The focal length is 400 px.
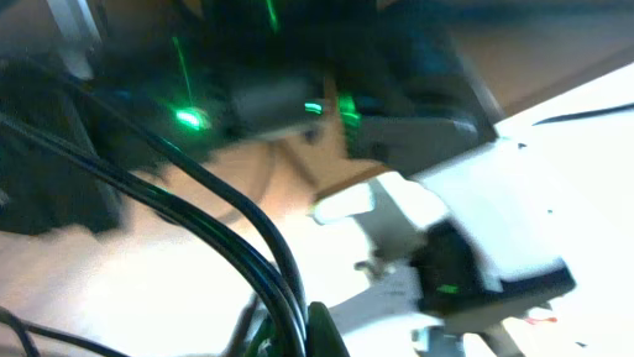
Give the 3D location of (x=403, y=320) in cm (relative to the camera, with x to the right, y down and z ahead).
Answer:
(9.1, 15.0, 42.4)

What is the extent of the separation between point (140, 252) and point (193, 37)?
0.462 m

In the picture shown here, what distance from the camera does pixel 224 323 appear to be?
0.629m

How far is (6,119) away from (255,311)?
0.605 metres

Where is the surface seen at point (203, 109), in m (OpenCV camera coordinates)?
(-0.052, -0.032, 0.182)

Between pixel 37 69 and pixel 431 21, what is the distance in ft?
0.556

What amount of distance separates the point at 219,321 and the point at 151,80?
0.532 m

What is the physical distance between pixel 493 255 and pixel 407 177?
5.43 inches

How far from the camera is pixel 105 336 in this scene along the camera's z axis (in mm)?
473

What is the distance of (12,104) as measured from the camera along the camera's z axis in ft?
0.481

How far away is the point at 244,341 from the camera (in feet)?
2.120

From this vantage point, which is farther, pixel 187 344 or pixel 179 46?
pixel 187 344

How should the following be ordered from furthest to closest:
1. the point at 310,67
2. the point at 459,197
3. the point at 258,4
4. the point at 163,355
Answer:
the point at 163,355
the point at 459,197
the point at 310,67
the point at 258,4

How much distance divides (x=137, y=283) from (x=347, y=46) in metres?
0.483

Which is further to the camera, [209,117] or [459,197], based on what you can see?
[459,197]

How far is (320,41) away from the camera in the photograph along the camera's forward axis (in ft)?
0.602

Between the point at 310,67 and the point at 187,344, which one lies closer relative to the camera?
the point at 310,67

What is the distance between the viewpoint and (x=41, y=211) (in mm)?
165

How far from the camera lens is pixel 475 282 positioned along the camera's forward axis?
1.169 feet

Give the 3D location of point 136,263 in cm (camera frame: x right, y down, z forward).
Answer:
(-25.1, 11.9, 54.9)

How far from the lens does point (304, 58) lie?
0.608 ft

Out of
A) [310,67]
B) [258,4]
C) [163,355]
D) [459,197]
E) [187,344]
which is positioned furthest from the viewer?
[187,344]

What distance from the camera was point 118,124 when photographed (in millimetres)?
170
